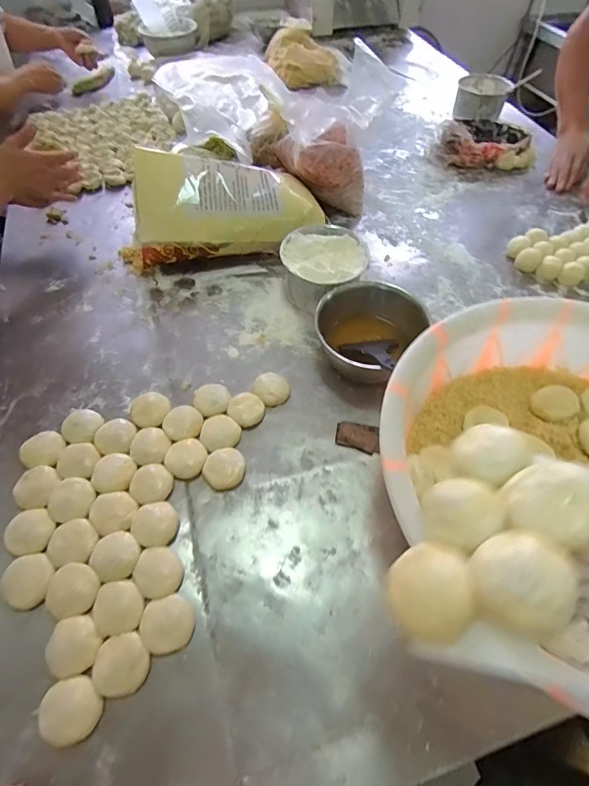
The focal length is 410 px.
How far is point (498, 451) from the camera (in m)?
0.304
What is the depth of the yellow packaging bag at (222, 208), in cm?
77.7
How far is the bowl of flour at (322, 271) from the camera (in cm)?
73.6
